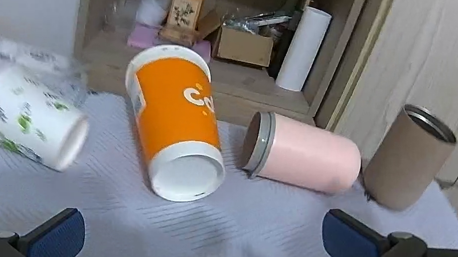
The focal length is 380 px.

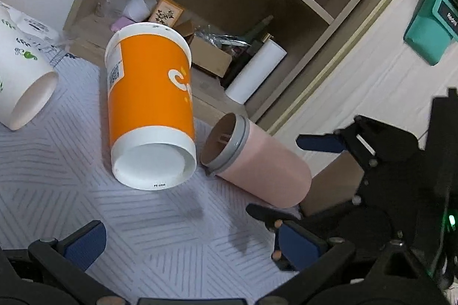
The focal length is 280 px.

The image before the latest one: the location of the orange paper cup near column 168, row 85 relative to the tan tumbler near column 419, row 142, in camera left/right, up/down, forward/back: 9.9 inches left, 2.1 inches up and 0.2 inches back
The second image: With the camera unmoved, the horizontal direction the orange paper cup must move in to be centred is right.
